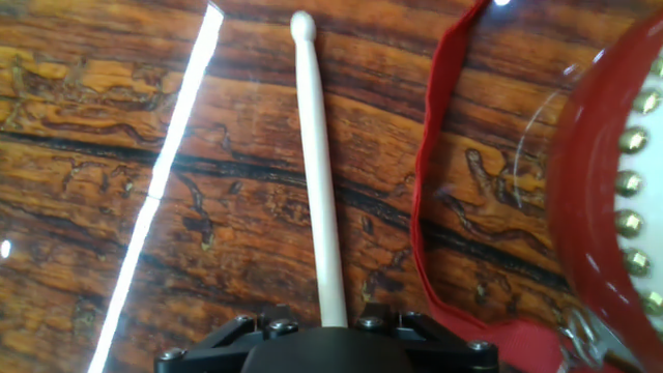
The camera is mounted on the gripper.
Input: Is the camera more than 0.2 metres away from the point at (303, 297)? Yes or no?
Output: yes
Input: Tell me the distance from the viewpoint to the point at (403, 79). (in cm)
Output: 27.0 centimetres or so.
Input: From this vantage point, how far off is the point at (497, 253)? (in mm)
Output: 260 millimetres.
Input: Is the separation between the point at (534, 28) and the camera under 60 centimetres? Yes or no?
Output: yes
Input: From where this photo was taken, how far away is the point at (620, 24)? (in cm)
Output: Roughly 24.8 centimetres.
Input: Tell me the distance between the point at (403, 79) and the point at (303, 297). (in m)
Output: Best guess: 0.142 metres.
